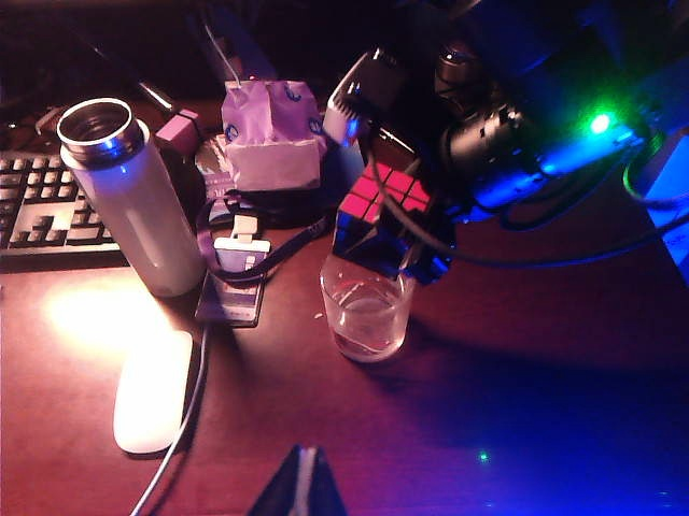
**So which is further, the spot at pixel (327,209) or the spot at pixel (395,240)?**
the spot at pixel (327,209)

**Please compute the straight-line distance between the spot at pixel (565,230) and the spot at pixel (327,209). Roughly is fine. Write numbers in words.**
twenty-seven centimetres

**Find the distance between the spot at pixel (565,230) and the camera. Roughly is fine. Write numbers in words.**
fifty-five centimetres

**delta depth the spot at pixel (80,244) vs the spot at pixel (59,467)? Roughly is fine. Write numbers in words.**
twelve centimetres

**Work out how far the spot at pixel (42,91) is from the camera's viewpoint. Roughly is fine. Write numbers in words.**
sixty-seven centimetres

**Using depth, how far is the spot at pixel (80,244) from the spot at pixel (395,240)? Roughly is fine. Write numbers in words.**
thirty-nine centimetres

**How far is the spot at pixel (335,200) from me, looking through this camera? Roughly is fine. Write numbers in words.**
fifty-eight centimetres

